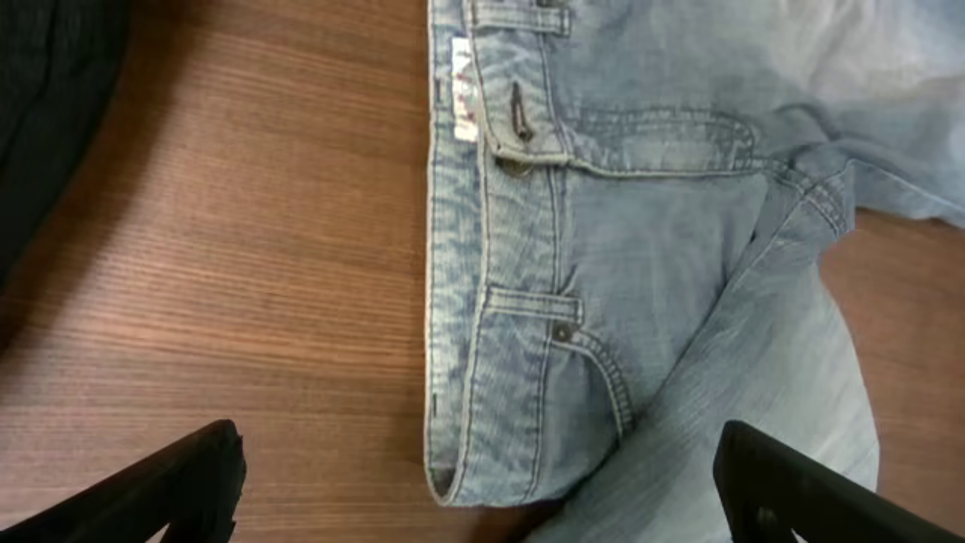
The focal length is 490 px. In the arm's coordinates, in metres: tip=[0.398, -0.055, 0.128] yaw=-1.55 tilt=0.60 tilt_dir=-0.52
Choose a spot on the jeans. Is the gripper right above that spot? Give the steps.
Jeans: pixel (695, 125)
Where the gripper would land: (382, 358)
Gap right in the image ≈ 0.165 m
Gap up in the image ≈ 0.124 m
Image right, in the arm's axes = (cos(yaw), sin(yaw)) = (cos(-1.55), sin(-1.55)) = (0.021, -1.000)
Image up, in the arm's axes = (-sin(yaw), cos(yaw)) = (1.000, 0.021)
Move = gap right × image right + gap up × image up = 0.165 × (0.021, -1.000) + 0.124 × (1.000, 0.021) = (0.127, -0.162) m
Target = tip + move = (0.398, -0.055) + (0.127, -0.162) = (0.525, -0.217) m
Length of the move = √(0.127² + (-0.162)²) = 0.206 m
Lined up (within 0.02 m)? 0.206 ≥ 0.02, so no
